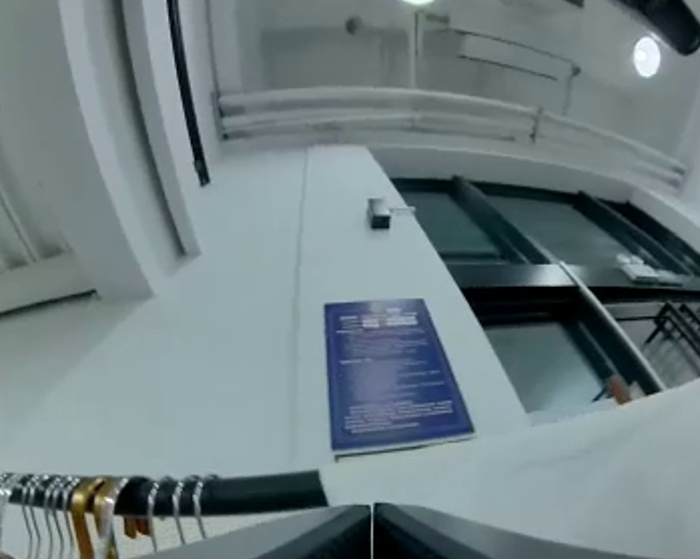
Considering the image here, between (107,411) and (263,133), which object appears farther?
(263,133)

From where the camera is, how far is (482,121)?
10.012ft

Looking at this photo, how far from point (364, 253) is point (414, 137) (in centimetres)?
247.1

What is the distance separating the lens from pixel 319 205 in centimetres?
157.1

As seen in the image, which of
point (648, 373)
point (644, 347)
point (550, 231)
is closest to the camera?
point (648, 373)

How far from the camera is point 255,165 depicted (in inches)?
94.80

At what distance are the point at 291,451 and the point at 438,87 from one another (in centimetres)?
380.3

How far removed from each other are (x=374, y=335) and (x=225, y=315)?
1.480 ft

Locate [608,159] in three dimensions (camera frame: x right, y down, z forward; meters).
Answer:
(3.345, -1.813, 3.318)

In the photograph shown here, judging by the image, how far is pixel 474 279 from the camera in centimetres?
146.2

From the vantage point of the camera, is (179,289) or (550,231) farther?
(550,231)

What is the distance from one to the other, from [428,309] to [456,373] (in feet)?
0.80

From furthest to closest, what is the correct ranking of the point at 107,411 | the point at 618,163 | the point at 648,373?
the point at 618,163
the point at 648,373
the point at 107,411

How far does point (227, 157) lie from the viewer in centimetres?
275.4

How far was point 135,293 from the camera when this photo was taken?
0.99 metres

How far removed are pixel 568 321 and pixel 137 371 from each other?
6.435ft

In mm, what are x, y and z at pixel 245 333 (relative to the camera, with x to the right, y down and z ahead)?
(-289, 141, 813)

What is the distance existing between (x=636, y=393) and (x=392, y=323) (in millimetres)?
1260

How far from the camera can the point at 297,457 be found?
20.01 inches

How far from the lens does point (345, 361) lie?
2.318ft

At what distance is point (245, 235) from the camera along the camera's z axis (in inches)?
52.59

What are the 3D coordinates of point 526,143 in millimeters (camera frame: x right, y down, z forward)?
(1984, -1677, 3231)

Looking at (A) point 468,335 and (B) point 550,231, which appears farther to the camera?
(B) point 550,231
